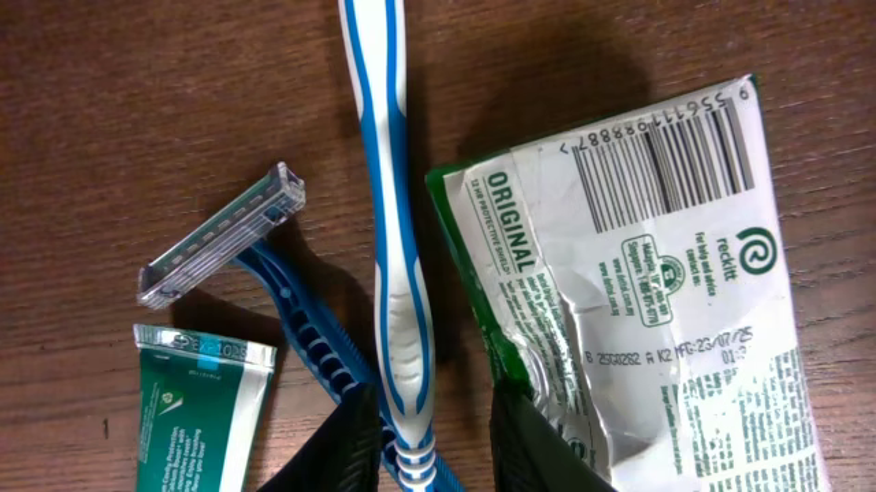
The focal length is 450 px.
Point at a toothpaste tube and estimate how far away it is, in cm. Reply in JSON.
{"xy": [205, 371], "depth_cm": 11.1}
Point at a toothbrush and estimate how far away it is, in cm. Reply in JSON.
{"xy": [400, 286], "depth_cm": 9.2}
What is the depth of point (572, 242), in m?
0.075
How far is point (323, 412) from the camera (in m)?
0.118
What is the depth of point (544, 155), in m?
0.076
